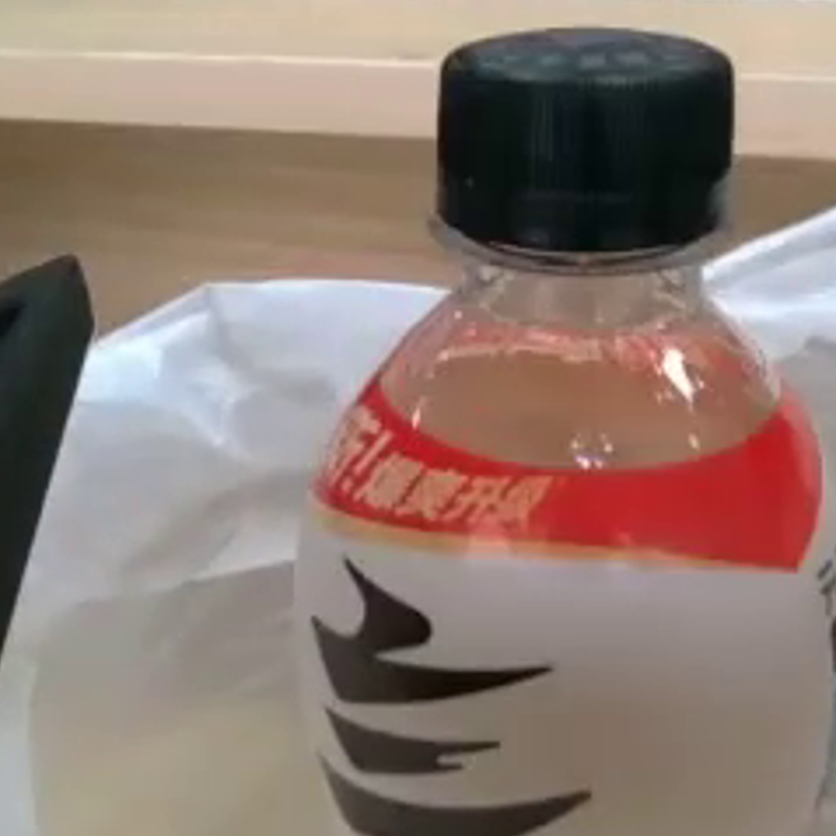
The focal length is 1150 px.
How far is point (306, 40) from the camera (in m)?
0.30
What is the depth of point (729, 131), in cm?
11.3
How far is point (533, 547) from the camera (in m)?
0.11
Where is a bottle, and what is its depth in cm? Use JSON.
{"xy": [575, 652], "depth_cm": 11.0}
